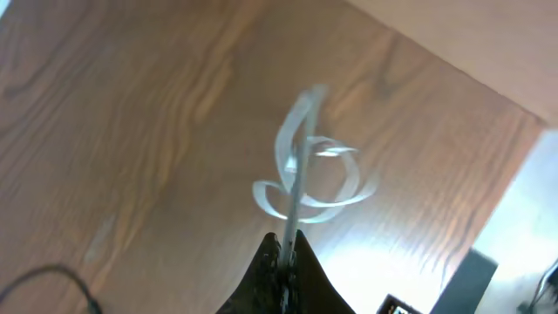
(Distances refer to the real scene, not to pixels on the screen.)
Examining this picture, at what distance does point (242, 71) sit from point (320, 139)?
155 millimetres

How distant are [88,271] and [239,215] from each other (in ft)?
0.826

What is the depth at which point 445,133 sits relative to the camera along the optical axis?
0.426 meters

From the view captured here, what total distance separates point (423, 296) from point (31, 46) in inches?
28.13

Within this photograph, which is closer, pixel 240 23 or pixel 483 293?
pixel 240 23

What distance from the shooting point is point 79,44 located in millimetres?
432

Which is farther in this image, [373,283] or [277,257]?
[373,283]

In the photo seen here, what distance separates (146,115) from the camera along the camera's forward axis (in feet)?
1.417

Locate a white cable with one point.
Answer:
(285, 147)

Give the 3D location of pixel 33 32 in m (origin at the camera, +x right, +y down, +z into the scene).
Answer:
(-0.374, -0.190, 0.432)

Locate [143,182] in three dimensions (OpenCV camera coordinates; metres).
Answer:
(-0.204, 0.041, 0.433)

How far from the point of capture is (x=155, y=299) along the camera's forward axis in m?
0.435

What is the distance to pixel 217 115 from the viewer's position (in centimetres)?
43.0

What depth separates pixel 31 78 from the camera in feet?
1.421

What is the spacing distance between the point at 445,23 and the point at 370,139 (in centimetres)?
17.8

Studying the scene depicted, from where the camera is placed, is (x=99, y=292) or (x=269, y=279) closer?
(x=269, y=279)

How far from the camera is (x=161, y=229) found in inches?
17.06

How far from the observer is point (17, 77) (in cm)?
43.3
